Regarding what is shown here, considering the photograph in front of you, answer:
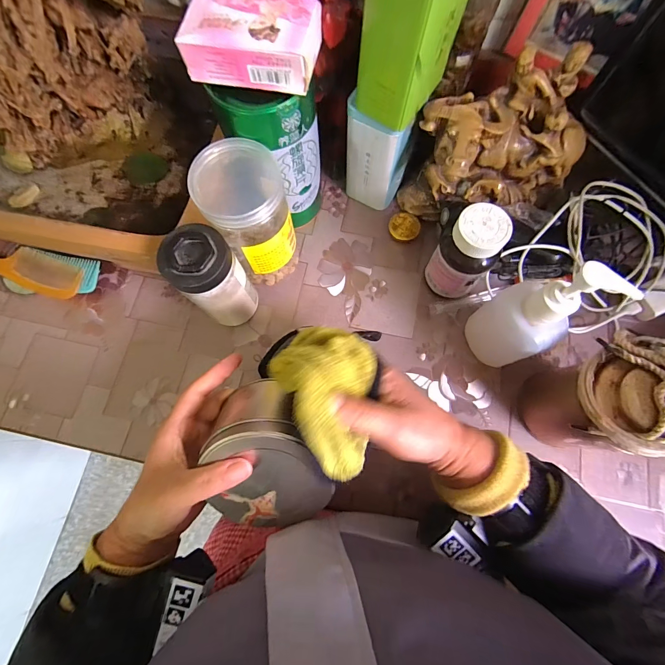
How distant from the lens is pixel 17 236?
1.229 feet

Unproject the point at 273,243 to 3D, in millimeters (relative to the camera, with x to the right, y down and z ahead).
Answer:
(-61, -92, 347)

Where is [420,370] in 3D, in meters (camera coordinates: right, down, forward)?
(0.105, 0.046, 0.401)

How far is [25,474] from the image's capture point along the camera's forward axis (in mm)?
992

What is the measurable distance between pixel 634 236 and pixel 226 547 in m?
0.60

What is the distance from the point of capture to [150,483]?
25.7 centimetres

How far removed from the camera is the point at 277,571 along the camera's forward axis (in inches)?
8.37

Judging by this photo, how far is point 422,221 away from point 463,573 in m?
0.38

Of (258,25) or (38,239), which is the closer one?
(258,25)

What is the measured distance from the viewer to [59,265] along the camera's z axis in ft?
1.35

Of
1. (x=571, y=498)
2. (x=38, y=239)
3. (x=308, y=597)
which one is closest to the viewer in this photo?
(x=308, y=597)

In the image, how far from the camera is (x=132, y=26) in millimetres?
365

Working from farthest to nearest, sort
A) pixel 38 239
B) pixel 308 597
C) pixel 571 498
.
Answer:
1. pixel 38 239
2. pixel 571 498
3. pixel 308 597

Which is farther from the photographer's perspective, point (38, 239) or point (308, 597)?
point (38, 239)

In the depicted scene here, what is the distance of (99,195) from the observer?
0.42m

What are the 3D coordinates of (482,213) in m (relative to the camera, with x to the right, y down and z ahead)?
(0.144, -0.114, 0.320)

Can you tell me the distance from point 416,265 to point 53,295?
1.527 feet

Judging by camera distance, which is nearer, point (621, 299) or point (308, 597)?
point (308, 597)

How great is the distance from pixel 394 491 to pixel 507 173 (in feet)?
1.30

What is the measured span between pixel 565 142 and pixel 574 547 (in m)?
0.41

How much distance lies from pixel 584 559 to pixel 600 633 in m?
0.05

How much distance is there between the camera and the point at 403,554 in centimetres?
24.4

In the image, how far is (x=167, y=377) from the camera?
0.40m
